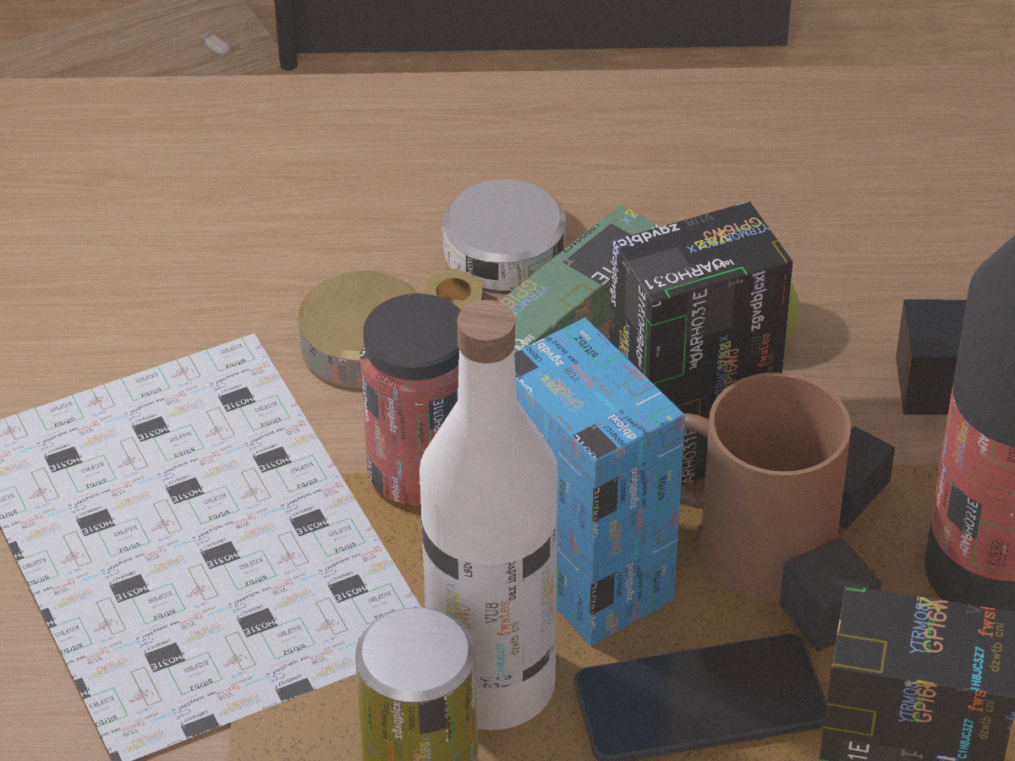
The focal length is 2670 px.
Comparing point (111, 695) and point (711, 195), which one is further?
point (711, 195)

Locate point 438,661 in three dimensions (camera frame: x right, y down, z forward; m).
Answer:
(-0.038, 0.153, 1.452)

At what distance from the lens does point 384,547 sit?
1670mm

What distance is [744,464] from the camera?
5.127 feet

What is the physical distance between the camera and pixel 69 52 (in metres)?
3.138

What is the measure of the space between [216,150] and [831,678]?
0.740 meters

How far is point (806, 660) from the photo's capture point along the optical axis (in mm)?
1595

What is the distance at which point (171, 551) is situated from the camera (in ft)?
5.475

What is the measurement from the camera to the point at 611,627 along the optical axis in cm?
161.5

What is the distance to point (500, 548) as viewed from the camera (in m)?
1.455

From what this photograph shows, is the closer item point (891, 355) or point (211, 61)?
point (891, 355)

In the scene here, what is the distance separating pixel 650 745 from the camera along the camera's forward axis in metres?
1.552

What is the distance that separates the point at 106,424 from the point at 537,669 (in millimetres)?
370

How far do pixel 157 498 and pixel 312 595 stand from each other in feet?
0.429

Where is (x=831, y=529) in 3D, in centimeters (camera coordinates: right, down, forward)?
(19.6, 9.1, 161.7)

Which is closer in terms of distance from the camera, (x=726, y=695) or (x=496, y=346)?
(x=496, y=346)

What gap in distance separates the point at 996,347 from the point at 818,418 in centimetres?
17.6
